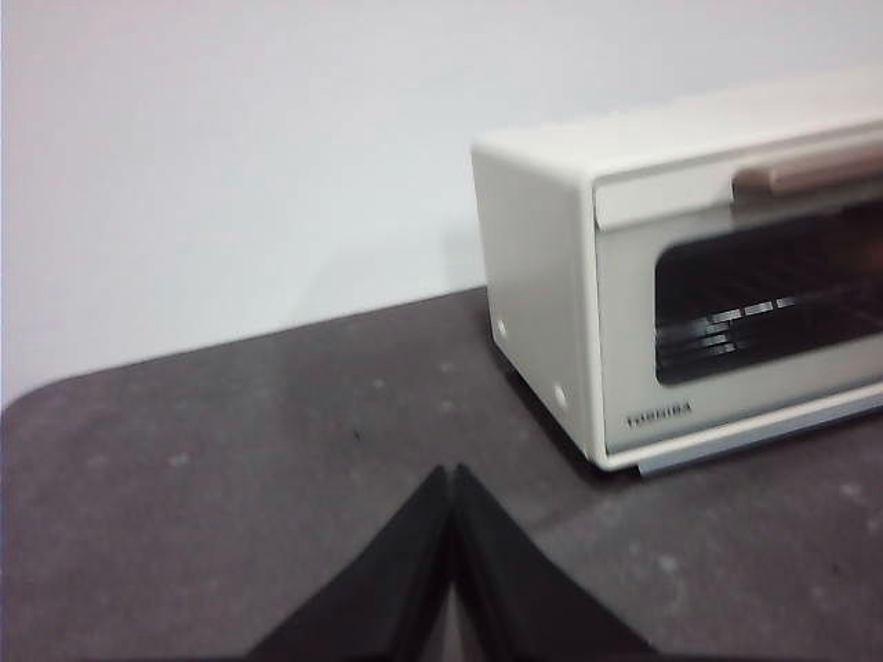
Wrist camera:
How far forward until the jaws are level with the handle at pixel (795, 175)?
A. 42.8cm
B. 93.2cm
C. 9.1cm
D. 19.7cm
D
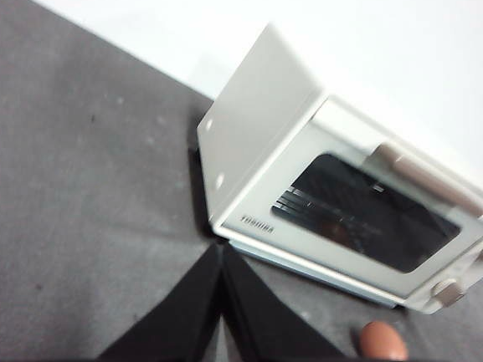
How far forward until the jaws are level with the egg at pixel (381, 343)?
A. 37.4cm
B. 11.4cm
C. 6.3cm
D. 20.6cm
D
